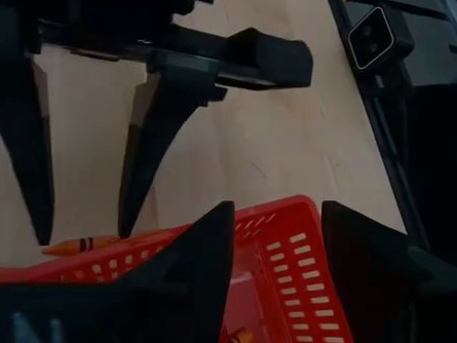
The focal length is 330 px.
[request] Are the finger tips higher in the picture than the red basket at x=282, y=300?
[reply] Yes.
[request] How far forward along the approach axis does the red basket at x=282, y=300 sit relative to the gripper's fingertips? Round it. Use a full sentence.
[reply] Along the gripper's pointing direction, the red basket at x=282, y=300 lies ahead of the fingertips by 0.07 m.
